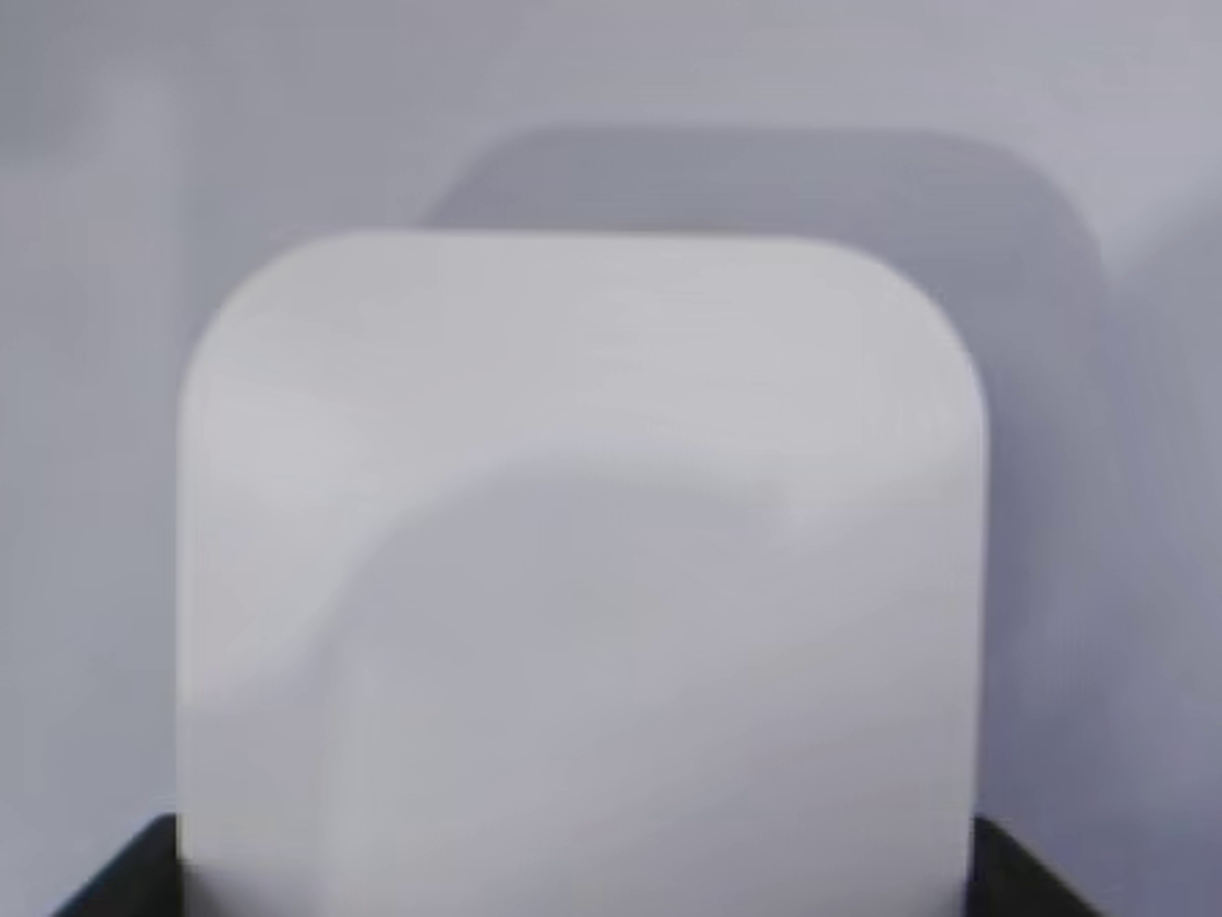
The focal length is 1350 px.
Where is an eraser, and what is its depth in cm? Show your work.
Location: (573, 637)
Edge pixels: (180, 774), (972, 783)
Apparent size = sqrt((972 - 180)^2 + (783 - 774)^2) = 792 px
Physical size ≈ 6.1 cm
Distance = focal length * physical size / apparent size = 1350 * 6.1 / 792 = 10.4 cm
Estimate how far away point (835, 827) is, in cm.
10.3
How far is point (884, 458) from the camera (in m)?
0.102
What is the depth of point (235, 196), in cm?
12.5
